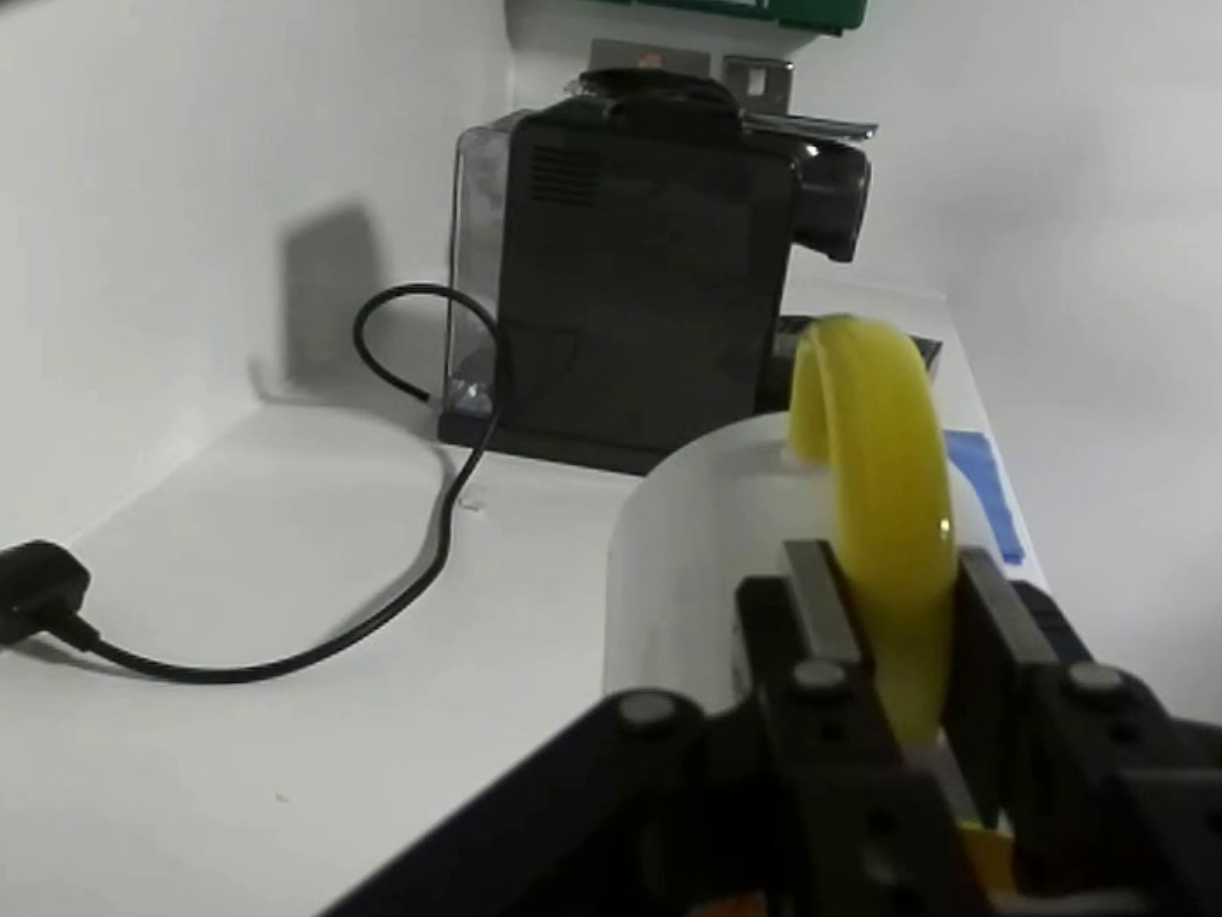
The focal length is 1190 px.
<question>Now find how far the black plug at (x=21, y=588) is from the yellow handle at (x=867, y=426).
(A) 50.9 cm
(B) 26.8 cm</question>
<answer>A</answer>
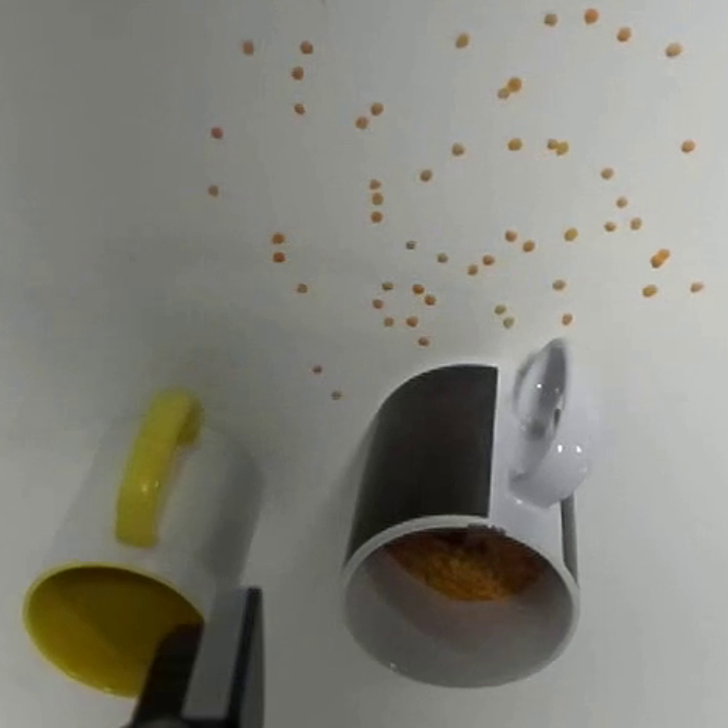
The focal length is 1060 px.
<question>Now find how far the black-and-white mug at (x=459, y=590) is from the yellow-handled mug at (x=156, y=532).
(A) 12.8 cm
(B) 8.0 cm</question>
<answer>A</answer>
